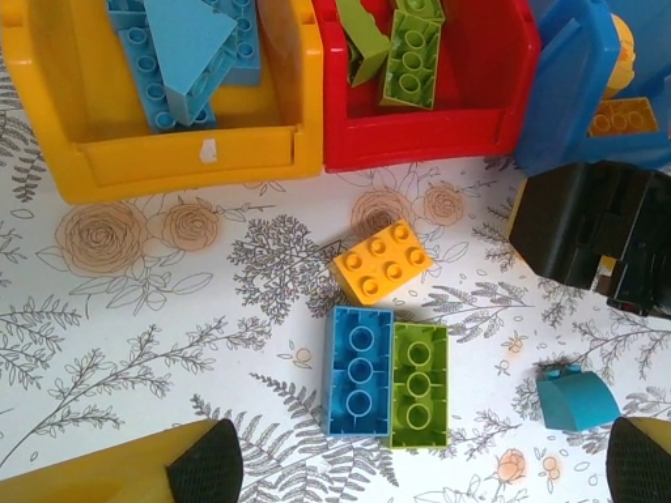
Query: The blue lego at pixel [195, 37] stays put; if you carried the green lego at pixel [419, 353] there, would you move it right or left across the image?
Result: left
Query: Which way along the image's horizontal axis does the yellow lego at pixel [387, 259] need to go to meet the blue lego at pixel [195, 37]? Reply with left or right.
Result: left
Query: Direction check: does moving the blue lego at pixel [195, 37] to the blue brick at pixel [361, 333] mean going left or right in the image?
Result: right
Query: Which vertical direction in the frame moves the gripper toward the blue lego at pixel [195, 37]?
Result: up
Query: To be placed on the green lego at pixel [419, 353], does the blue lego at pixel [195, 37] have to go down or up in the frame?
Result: down
